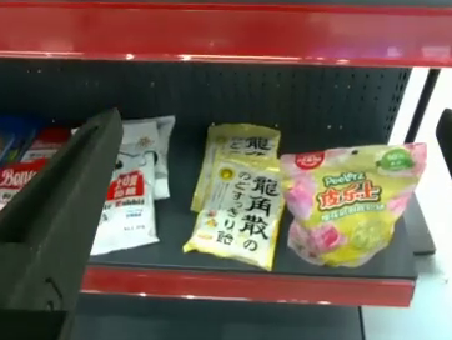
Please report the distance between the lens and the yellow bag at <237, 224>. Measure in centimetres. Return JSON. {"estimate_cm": 61.8}
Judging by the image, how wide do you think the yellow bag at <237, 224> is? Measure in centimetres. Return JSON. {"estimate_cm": 12.2}
